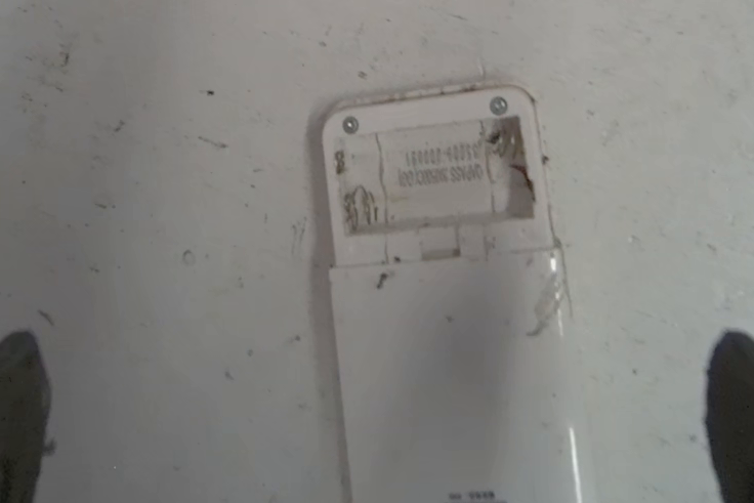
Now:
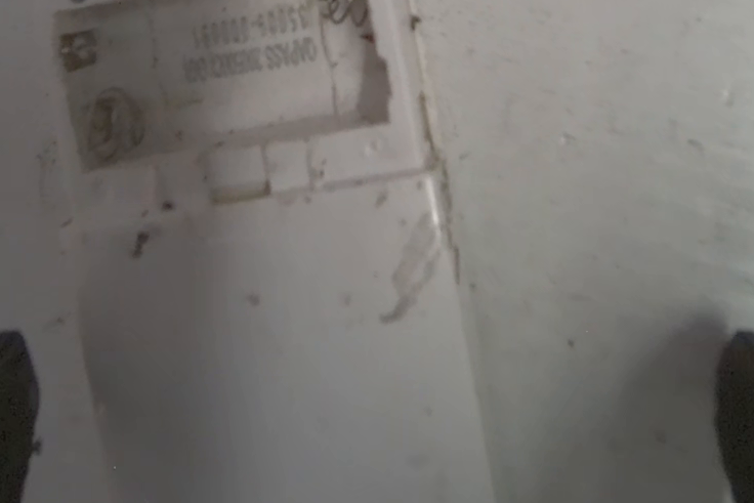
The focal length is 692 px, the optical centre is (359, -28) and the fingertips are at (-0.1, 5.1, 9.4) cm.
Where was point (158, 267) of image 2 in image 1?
[391, 296]
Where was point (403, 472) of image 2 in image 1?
[536, 432]
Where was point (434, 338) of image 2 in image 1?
[558, 349]
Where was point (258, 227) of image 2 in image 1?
[453, 275]
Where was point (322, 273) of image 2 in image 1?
[492, 304]
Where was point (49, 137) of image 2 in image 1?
[302, 215]
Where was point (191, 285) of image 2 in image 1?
[411, 308]
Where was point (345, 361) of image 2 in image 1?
[504, 359]
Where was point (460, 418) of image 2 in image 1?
[569, 404]
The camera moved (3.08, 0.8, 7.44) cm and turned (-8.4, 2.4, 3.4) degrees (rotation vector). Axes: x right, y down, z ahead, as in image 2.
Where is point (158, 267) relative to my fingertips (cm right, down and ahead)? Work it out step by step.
Match in image 1: (391, 296)
Lens distortion: small
Without the rotation = (391, 296) rotated by (8.4, -2.4, -3.4) degrees = (376, 178)
Disparity in x = 376 − 158 = 218 px
Pixels from centre = 376 − 359 = 17 px
Depth = (focal length × move right − pixels from centre × move ahead) ÷ disparity = (692 × 3.08 − 17 × 7.44) ÷ 218 = (2131.36 − 126.48) ÷ 218 = 2004.88 ÷ 218 = 9.2 cm
Right of the camera ≈ -2.7 cm
Down from the camera ≈ 3.7 cm
Offset = (right, down, depth) − fingertips = (-2.7, 3.7, 9.2) − (-0.1, 5.1, 9.4) = (-2.6, -1.4, -0.2) cm
Would closing now pinch that exact spot? maybe
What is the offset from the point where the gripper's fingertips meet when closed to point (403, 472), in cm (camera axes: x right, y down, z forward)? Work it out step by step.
Match in image 1: (536, 432)
Lens distortion: small, but non-square pixels can throw off triangulation
Depth ≈ 9.5 cm
Right of the camera ≈ 0.5 cm
Down from the camera ≈ 6.4 cm
Offset = (right, down, depth) − fingertips = (0.5, 6.4, 9.5) − (-0.1, 5.1, 9.4) = (0.6, 1.3, 0.1) cm
Would closing now pinch that exact spot? maybe
